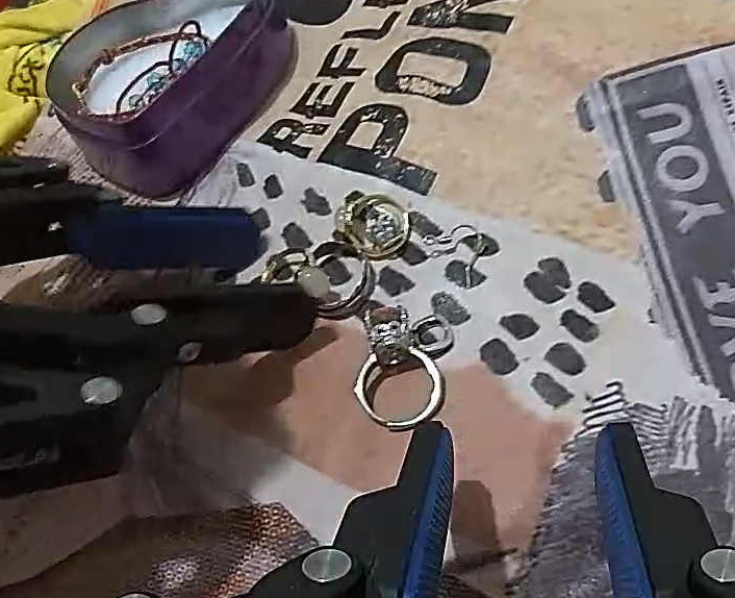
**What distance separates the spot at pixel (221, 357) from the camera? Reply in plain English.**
The range from the camera to the spot at pixel (221, 357) is 0.152 m.

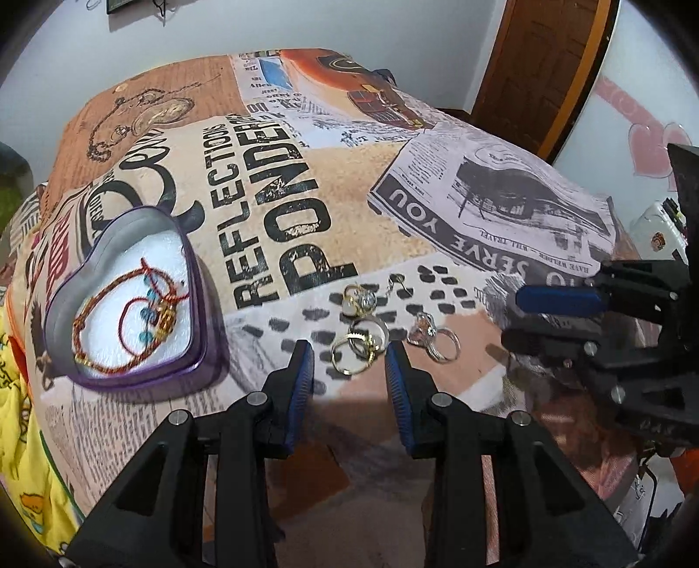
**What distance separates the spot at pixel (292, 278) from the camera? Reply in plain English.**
The range from the camera to the spot at pixel (292, 278) is 0.142 m.

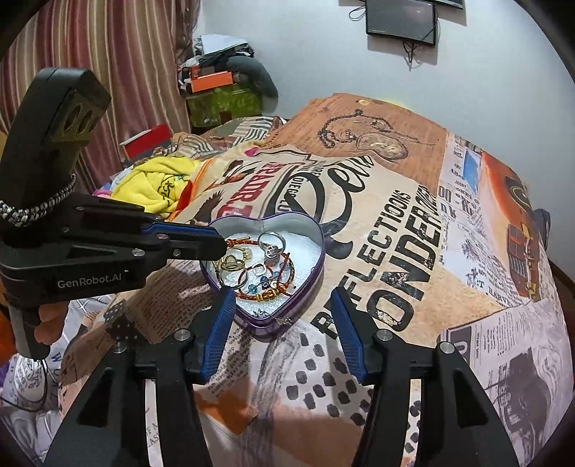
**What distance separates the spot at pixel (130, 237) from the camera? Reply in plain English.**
The range from the camera to the spot at pixel (130, 237) is 0.098 m.

